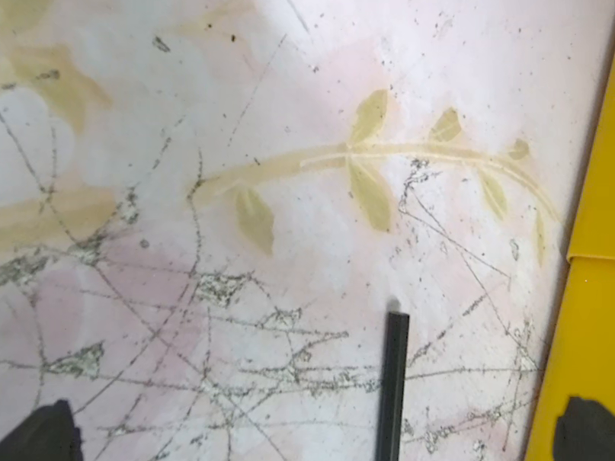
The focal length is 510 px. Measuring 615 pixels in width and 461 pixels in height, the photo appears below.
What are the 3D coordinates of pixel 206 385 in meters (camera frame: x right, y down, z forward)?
(-0.028, 0.039, 0.152)

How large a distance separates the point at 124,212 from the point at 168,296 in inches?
0.95

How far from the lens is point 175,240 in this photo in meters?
0.143

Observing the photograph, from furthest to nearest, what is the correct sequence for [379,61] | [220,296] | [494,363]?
[494,363]
[379,61]
[220,296]

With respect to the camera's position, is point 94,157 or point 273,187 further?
point 273,187

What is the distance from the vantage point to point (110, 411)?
13.6 cm

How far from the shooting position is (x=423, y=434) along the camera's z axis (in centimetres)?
20.9

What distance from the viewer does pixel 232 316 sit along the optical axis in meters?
0.155

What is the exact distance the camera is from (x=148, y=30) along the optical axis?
13.4 centimetres

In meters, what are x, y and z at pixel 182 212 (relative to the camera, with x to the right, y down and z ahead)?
(-0.034, -0.005, 0.143)

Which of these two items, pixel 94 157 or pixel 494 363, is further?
pixel 494 363

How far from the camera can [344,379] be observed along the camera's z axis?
0.600ft

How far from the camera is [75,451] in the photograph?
106mm

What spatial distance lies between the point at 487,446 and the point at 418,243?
0.093 meters

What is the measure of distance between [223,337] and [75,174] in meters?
0.059

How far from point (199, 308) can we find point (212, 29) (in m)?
0.075

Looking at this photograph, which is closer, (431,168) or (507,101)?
(431,168)

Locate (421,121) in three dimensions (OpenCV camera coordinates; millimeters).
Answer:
(46, -42, 203)

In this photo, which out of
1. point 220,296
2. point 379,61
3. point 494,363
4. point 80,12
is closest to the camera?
point 80,12

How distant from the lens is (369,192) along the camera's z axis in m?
0.187

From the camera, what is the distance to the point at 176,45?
13.9 cm

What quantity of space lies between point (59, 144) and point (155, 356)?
0.057 m

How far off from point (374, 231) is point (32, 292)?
11.0cm
